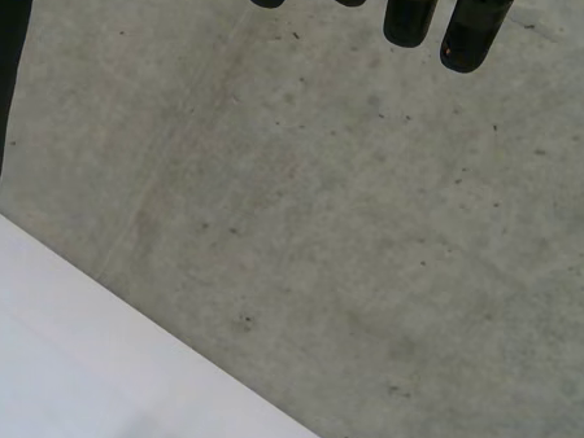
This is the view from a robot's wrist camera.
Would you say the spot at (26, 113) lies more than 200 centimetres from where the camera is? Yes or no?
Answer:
no
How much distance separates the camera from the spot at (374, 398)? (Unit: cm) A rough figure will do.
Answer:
67 centimetres or so.
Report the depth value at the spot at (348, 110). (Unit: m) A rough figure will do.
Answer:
I'd estimate 0.63 metres.
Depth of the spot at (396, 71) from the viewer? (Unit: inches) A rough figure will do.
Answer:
Somewhere near 24 inches.
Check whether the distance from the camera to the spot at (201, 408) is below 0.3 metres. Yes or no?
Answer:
no
